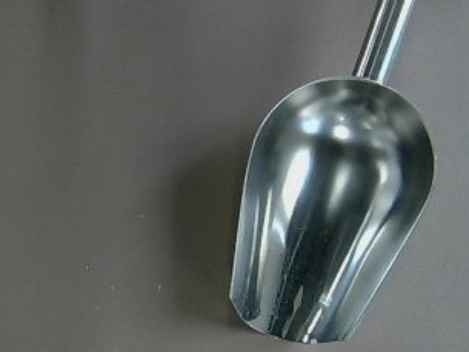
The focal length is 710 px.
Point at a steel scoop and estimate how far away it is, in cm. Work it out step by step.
Pixel: (329, 219)
Endpoints: (291, 93), (434, 165)
Apparent size = √((434 − 291)² + (165 − 93)²) = 160 px
Actual size ≈ 8.3 cm
Distance from the camera = focal length × actual size / apparent size = 710 × 8.3 / 160 = 36.8 cm
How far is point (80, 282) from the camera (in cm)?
41.3
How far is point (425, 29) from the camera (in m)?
0.418
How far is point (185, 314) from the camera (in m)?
0.409
